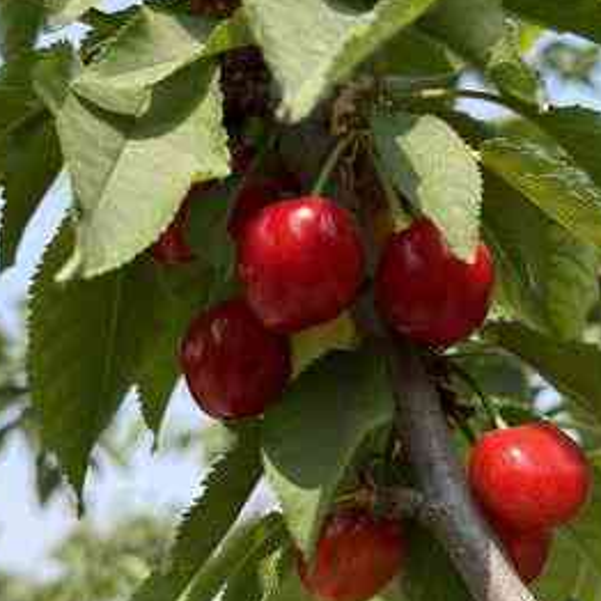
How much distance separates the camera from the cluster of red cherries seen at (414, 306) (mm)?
346
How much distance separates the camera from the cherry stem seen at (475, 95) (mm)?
379
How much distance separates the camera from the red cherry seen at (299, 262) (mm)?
331
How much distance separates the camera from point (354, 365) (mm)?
350
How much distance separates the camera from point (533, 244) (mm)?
380
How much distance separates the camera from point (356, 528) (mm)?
355
